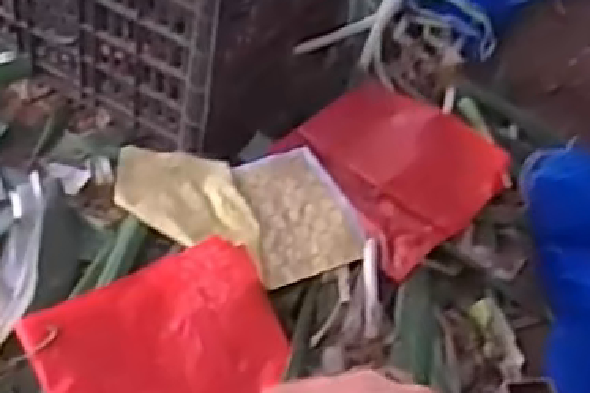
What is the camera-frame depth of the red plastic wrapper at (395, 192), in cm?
104.6
